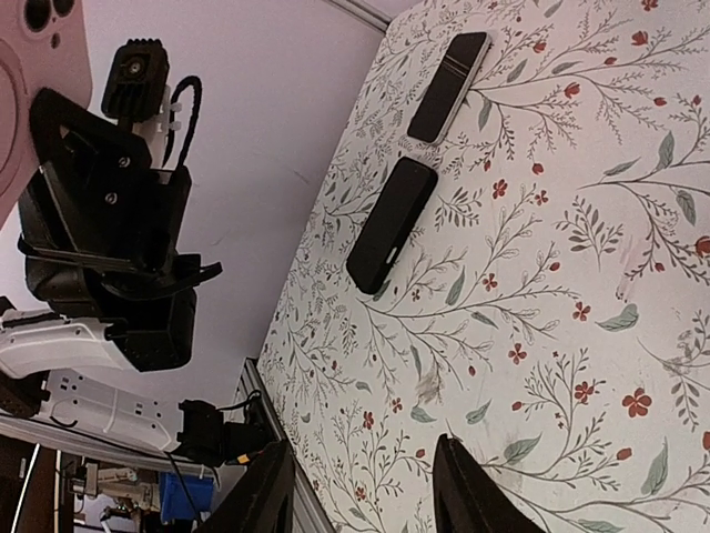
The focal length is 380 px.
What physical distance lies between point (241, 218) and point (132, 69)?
0.48 metres

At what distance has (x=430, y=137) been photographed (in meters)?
0.39

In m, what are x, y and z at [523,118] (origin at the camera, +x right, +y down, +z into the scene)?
(0.143, -0.126, 0.288)

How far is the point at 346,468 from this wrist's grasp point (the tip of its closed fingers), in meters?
0.31

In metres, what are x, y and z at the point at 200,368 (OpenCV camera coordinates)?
(-0.309, 0.204, 0.687)

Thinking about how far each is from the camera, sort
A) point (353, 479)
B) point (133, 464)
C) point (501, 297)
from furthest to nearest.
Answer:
1. point (133, 464)
2. point (353, 479)
3. point (501, 297)

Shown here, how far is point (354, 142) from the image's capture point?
0.57m

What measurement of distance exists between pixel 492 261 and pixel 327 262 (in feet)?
0.94

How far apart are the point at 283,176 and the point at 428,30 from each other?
14.10 inches

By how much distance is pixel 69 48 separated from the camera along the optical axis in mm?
109

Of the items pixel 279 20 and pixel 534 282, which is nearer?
pixel 534 282

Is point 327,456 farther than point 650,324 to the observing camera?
Yes

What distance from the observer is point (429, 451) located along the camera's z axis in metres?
0.28

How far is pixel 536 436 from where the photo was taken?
206 millimetres

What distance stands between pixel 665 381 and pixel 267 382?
0.57 m

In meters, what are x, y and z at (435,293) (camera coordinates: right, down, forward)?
(0.069, 0.025, 0.329)

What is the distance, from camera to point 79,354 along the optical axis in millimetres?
278

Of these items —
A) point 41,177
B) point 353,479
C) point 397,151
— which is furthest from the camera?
point 397,151

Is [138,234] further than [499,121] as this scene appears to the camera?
No

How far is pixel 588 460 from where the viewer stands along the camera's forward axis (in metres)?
0.17

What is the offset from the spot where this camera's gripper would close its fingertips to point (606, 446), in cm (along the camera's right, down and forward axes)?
(13.9, 5.0, 7.1)

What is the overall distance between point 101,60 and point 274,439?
676 mm

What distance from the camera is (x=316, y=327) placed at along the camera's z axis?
50.6 cm

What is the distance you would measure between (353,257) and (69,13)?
0.38 m

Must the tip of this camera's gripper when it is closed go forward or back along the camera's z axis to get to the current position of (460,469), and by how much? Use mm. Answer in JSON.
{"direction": "back", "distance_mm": 20}

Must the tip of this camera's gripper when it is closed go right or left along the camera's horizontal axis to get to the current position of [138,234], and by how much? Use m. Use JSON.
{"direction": "left", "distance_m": 0.111}

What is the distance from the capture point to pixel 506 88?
0.31 metres
